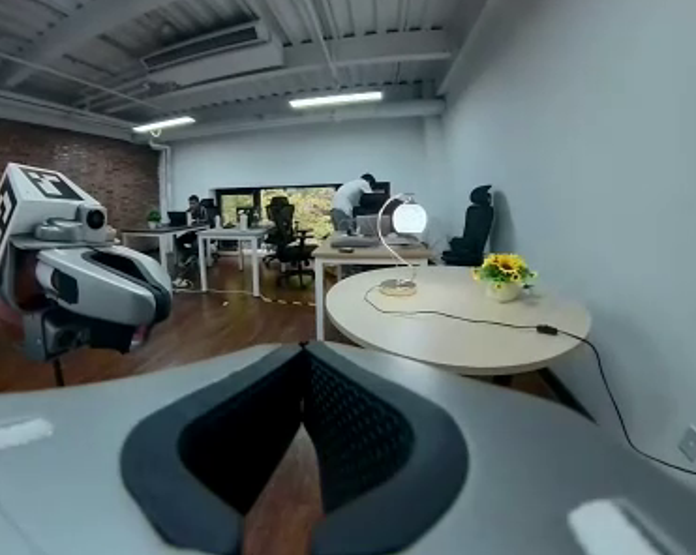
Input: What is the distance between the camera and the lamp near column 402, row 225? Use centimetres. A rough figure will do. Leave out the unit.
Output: 109
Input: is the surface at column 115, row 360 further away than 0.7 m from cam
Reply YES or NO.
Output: YES
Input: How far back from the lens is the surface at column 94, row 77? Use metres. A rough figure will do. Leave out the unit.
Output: 2.14
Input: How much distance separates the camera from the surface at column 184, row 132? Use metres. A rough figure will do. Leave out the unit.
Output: 3.92
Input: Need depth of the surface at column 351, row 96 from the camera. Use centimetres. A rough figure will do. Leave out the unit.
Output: 293
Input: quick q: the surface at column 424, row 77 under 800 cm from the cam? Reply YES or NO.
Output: YES
